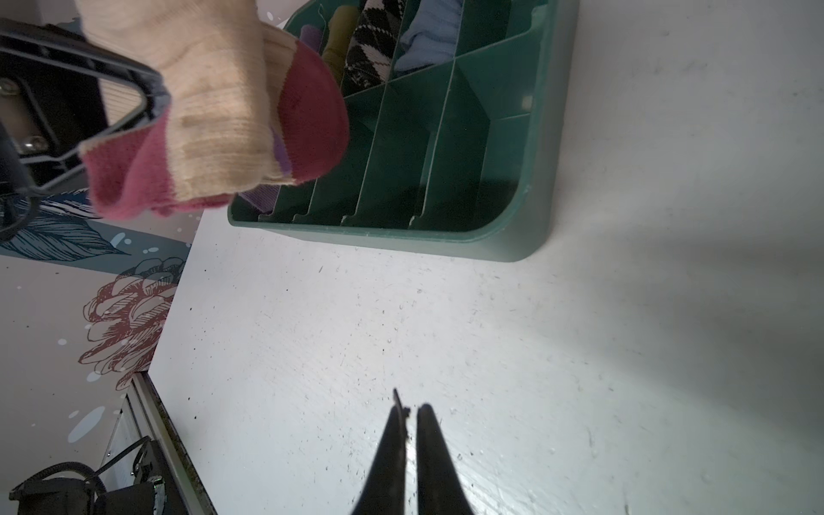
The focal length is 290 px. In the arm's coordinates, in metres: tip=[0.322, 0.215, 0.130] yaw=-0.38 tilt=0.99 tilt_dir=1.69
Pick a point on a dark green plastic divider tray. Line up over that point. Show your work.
Dark green plastic divider tray: at (442, 179)
Where the gripper would land: (515, 393)
Gap right in the picture ≈ -0.012 m
Gap up in the picture ≈ 0.121 m
Picture right, in the arm's axes = (cos(yaw), sin(yaw)) = (cos(-0.38), sin(-0.38)) = (0.929, -0.371)
Picture up, in the arm's axes = (-sin(yaw), cos(yaw)) = (0.371, 0.929)
Move = gap right * picture right + gap up * picture up = -0.012 * (0.929, -0.371) + 0.121 * (0.371, 0.929) = (0.034, 0.117) m
New position = tip + move = (0.322, 0.215) + (0.034, 0.117) = (0.356, 0.332) m
Length of the move = sqrt(0.034^2 + 0.117^2) = 0.122 m
Lined up already (within 0.02 m)? 0.122 >= 0.02, so no
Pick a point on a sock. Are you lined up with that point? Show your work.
Sock: at (370, 52)
Where the gripper would land: (515, 393)
Gap right in the picture ≈ -0.057 m
Gap up in the picture ≈ 0.237 m
Picture right, in the arm's axes = (cos(yaw), sin(yaw)) = (cos(-0.38), sin(-0.38)) = (0.929, -0.371)
Picture up, in the arm's axes = (-sin(yaw), cos(yaw)) = (0.371, 0.929)
Move = gap right * picture right + gap up * picture up = -0.057 * (0.929, -0.371) + 0.237 * (0.371, 0.929) = (0.035, 0.241) m
New position = tip + move = (0.322, 0.215) + (0.035, 0.241) = (0.357, 0.456) m
Length of the move = sqrt(0.035^2 + 0.241^2) = 0.244 m
Lined up (within 0.02 m)? 0.244 >= 0.02, so no
